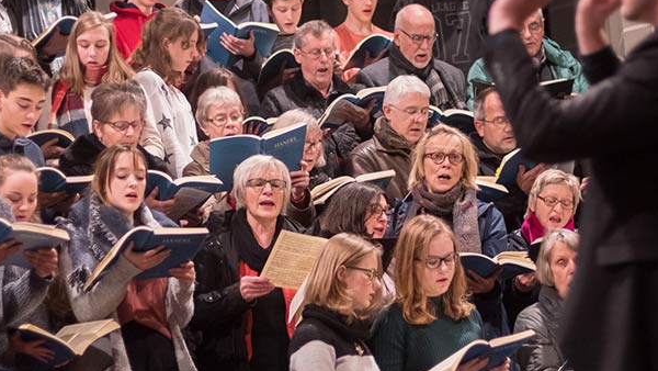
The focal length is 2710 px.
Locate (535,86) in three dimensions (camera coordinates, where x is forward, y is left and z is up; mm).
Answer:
(4730, -360, 173)

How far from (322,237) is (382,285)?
67 centimetres

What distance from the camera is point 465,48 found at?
1520 cm

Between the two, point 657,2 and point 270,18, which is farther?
point 270,18

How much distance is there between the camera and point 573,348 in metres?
4.67

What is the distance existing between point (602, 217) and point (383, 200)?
5822 mm

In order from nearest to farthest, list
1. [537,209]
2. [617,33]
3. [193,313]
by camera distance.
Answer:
[193,313], [537,209], [617,33]

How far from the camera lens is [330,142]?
1251cm

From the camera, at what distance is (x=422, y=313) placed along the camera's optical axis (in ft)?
31.1

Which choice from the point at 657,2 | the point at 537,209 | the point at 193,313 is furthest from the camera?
the point at 537,209

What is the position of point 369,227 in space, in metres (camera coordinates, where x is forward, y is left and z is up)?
(10.42, -0.15, -0.16)

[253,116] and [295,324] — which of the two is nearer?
[295,324]

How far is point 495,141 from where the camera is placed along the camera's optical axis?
12.8 m

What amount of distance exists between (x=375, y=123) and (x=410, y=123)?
1.08ft

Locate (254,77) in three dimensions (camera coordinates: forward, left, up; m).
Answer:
(13.51, 0.37, 0.54)

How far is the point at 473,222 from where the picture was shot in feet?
36.6

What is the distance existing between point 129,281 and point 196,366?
3.39 feet

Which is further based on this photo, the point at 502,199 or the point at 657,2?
the point at 502,199

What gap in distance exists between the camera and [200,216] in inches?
410

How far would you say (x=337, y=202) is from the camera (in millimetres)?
10499

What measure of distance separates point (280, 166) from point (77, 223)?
48.4 inches

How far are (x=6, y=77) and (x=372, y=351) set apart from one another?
1748 mm

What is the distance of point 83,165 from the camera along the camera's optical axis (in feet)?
34.5
